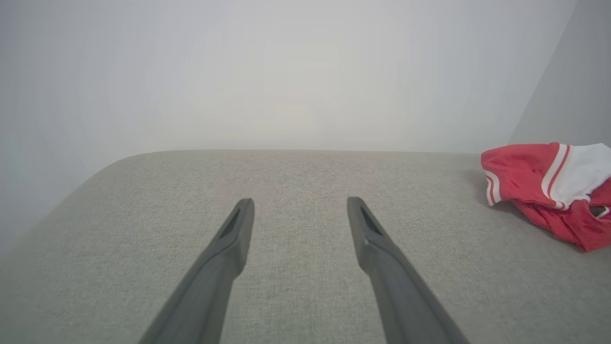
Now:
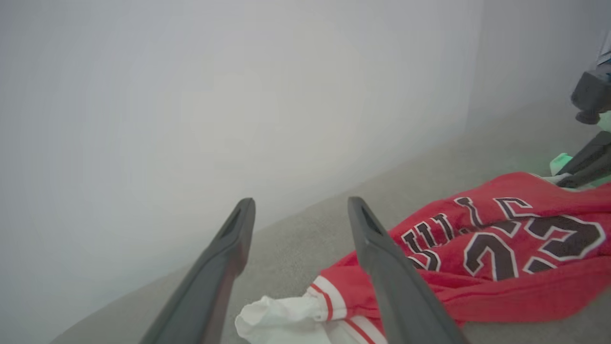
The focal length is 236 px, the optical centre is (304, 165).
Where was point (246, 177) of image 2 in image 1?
[289, 111]
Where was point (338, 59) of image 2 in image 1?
[389, 49]
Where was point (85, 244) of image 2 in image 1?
[169, 113]
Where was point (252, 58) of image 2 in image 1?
[327, 26]
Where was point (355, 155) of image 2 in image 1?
[376, 131]
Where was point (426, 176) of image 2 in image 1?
[417, 152]
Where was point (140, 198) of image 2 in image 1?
[216, 96]
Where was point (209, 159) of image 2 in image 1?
[270, 87]
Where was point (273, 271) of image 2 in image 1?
[286, 159]
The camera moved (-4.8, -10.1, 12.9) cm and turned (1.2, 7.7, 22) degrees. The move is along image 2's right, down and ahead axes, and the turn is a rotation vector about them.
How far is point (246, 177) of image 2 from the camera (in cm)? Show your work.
Same point in image 1: (289, 111)
Lens distortion: small
Corrected for the turn = (289, 111) rotated by (-1.2, -7.7, -22) degrees = (239, 131)
Parallax in y = 131 − 177 = -46 px
Pixels from centre = 131 − 165 = -34 px
Depth = (focal length × move down − pixels from centre × move ahead) / parallax = (236 × (-10.1) − (-34) × 12.9) / (-46) = (-2383.6 − (-438.6)) / (-46) = -1945 / (-46) = 42.3 cm
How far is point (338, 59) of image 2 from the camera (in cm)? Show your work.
Same point in image 1: (389, 49)
Lens distortion: small
Corrected for the turn = (389, 49) rotated by (-1.2, -7.7, -22) degrees = (309, 41)
Parallax in x = 309 − 338 = -29 px
Pixels from centre = 309 − 304 = 5 px
Depth = (focal length × move right − pixels from centre × move ahead) / parallax = (236 × (-4.8) − 5 × 12.9) / (-29) = (-1132.8 − 64.5) / (-29) = -1197.3 / (-29) = 41.3 cm
